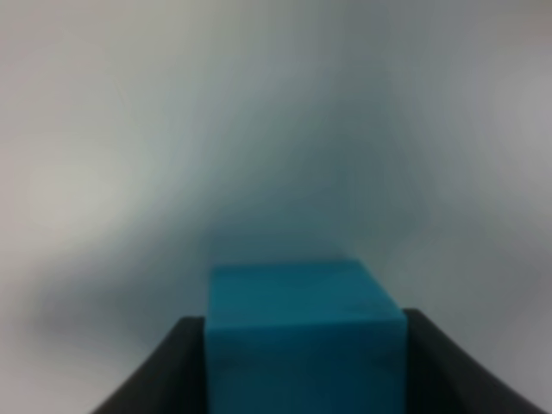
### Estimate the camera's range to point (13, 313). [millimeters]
roughly 127 mm

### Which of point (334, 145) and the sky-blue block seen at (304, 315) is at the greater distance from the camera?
point (334, 145)

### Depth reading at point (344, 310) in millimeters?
roughly 109 mm

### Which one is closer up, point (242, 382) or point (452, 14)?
point (242, 382)

